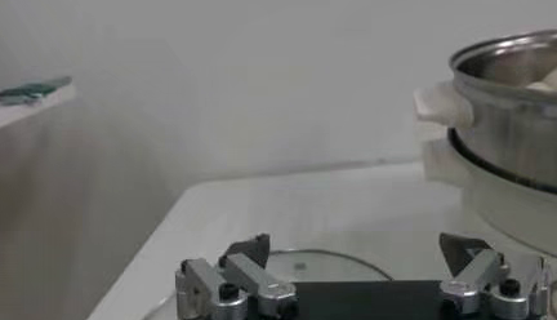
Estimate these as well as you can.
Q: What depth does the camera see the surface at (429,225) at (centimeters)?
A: 52.3
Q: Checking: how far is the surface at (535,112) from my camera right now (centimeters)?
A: 26.1
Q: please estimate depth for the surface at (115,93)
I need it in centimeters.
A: 74.1
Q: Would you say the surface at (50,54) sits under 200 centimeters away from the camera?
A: yes
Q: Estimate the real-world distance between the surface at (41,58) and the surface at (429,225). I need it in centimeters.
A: 66.2
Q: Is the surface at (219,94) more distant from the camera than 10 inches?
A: yes
